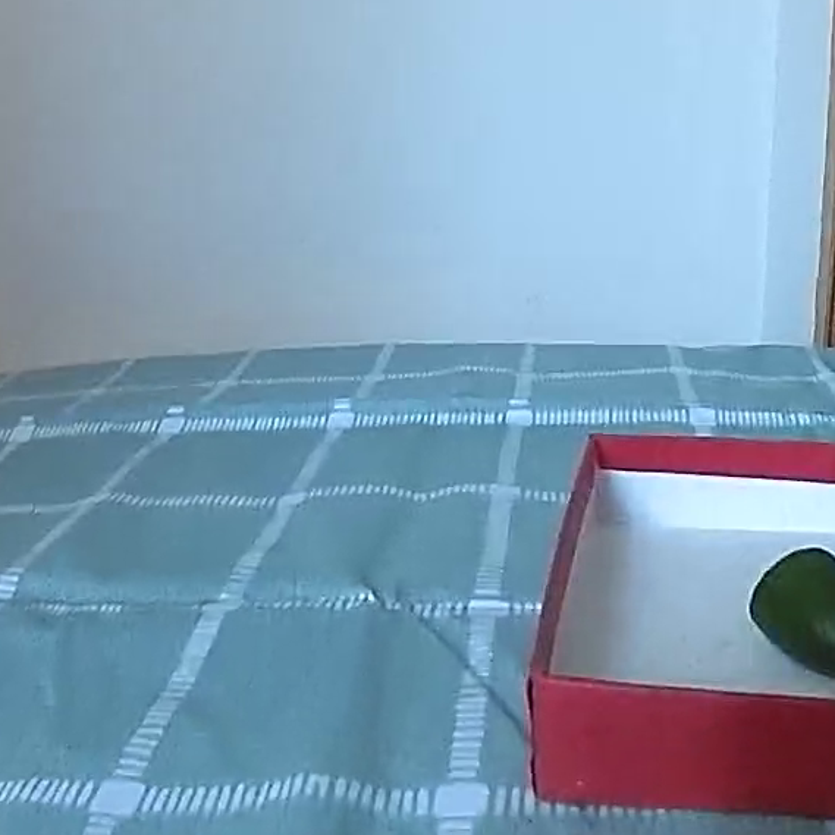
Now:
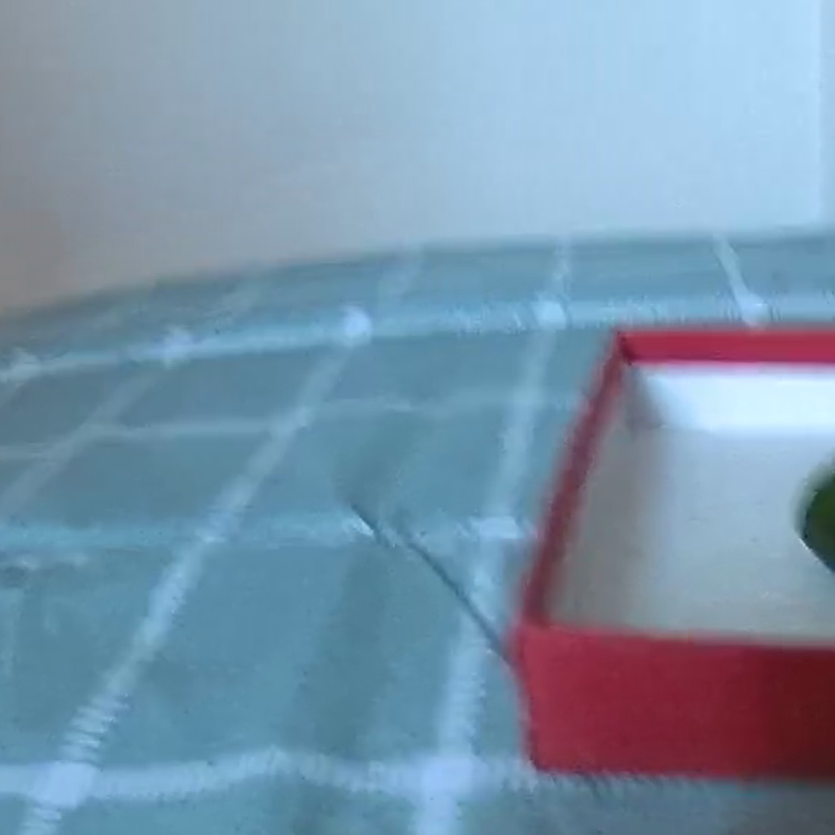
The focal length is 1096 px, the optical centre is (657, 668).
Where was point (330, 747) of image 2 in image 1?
[358, 774]
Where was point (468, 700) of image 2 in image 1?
[472, 741]
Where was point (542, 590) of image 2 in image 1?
[546, 647]
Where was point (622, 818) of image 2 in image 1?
out of view
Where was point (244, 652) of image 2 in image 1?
[271, 695]
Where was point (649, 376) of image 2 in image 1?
[616, 477]
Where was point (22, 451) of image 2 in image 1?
[34, 507]
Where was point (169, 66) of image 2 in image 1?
[159, 148]
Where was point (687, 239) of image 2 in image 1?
[641, 350]
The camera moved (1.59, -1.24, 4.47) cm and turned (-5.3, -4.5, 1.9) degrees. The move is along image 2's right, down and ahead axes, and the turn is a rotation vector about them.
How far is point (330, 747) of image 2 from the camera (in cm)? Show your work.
In image 1: (358, 774)
Lens distortion: too large to triangulate
Depth by eye ≈ 22.2 cm
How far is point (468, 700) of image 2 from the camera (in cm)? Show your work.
In image 1: (472, 741)
Lens distortion: small
Without the rotation = (472, 741) rotated by (5.3, 4.5, -1.9) degrees = (561, 644)
Disparity in x = 561 − 468 = 93 px
Pixels from centre = 561 − 657 = -96 px
Depth = (focal length × move right − pixels from centre × move ahead) / disparity = (1096 × 1.59 − (-96) × 4.47) / 93 = (1742.64 − (-429.12)) / 93 = 2171.76 / 93 = 23.4 cm
